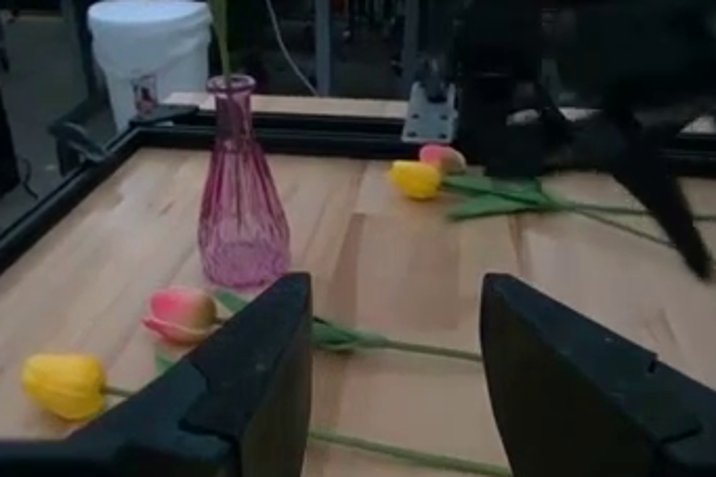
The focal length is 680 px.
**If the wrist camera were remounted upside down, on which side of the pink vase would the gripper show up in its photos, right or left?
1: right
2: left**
2

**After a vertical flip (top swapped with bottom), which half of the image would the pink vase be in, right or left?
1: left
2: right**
1

